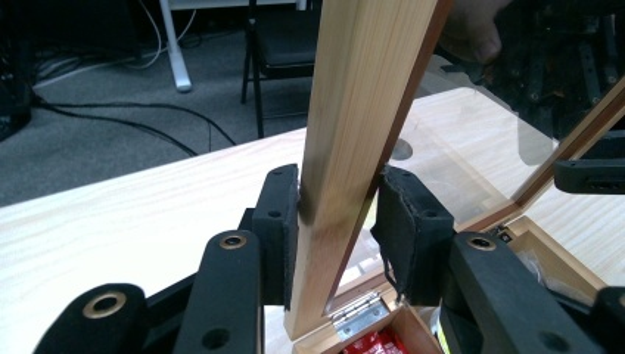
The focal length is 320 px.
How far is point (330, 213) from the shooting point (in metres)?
0.101

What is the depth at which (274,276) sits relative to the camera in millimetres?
81

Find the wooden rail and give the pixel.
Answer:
[347,148]

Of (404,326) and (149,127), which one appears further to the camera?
(149,127)

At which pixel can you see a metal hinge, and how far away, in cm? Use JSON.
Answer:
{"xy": [357, 310], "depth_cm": 20.7}

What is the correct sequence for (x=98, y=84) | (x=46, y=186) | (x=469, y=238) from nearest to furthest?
(x=469, y=238), (x=46, y=186), (x=98, y=84)

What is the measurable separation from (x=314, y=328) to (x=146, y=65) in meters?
1.858

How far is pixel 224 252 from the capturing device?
67 millimetres

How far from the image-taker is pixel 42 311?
256 millimetres

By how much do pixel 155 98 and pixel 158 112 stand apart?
0.120 metres

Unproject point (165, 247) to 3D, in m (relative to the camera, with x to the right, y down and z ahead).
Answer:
(-0.141, 0.067, 0.306)

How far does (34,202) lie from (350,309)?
0.336m

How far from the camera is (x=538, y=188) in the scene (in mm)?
255

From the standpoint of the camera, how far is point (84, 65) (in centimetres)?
163.8

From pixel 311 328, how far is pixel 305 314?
0.023 meters

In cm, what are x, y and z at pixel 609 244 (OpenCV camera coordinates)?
(33.8, 7.6, 36.1)

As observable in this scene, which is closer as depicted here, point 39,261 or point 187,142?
point 39,261

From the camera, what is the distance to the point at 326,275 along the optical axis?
0.499 feet

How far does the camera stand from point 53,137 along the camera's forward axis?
4.137 ft
